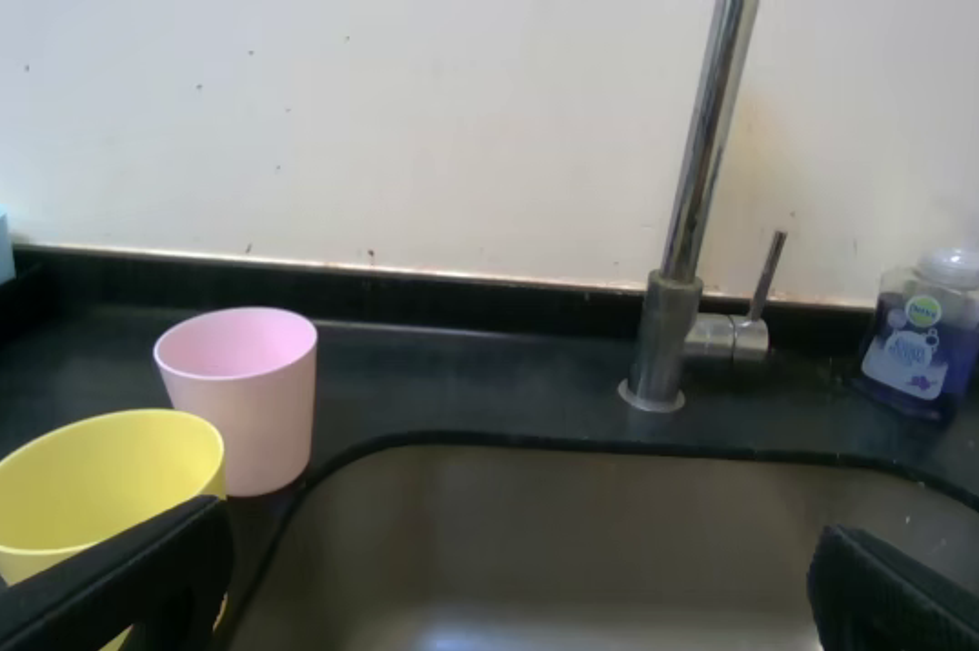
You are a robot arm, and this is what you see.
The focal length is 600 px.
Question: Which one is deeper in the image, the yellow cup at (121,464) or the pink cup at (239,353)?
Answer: the pink cup

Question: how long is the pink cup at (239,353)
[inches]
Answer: 4.0 in

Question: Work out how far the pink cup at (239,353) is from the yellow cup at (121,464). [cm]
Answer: 9.7 cm

